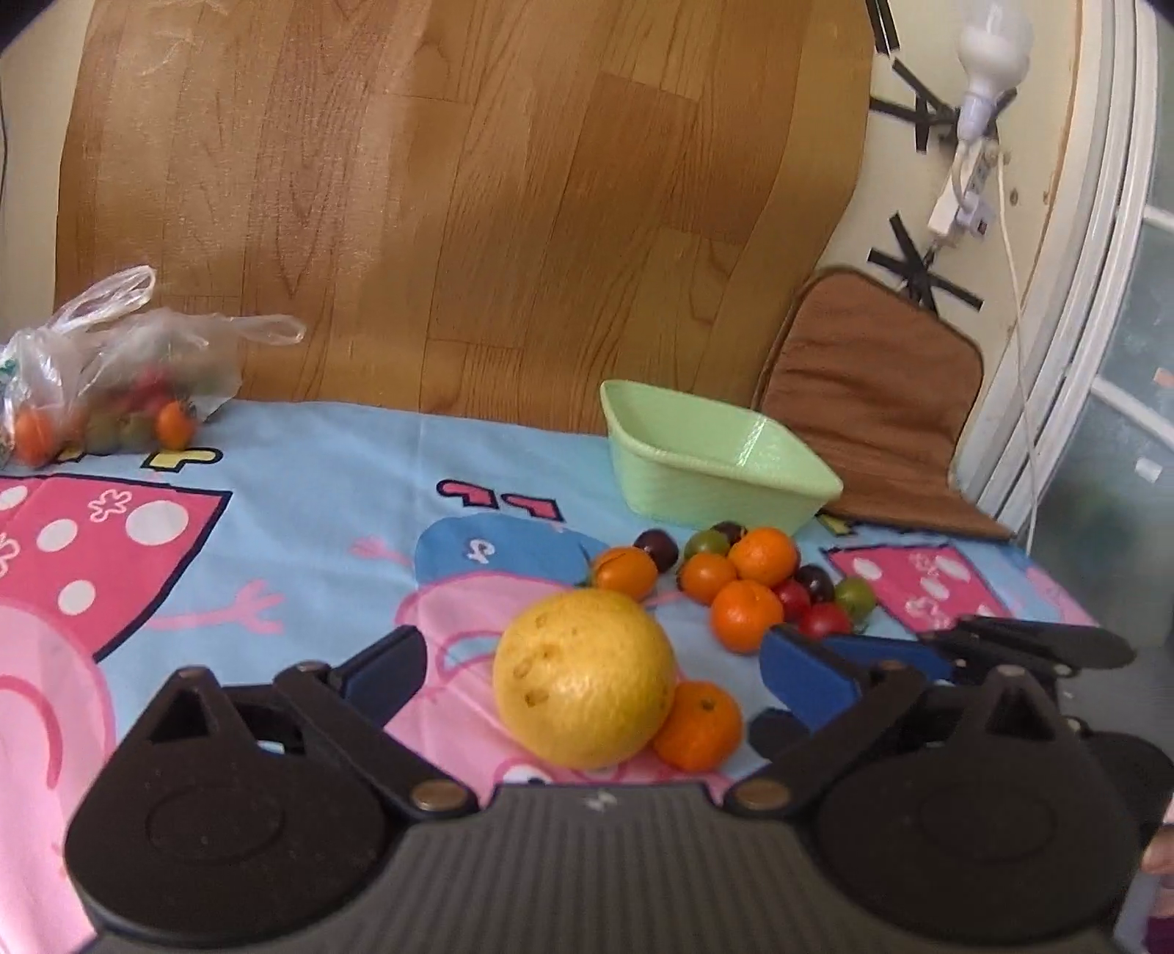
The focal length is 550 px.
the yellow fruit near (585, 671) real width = 6 cm.
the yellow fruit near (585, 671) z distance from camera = 16 cm.
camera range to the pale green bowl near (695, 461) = 32 cm.
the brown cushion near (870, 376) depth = 55 cm.
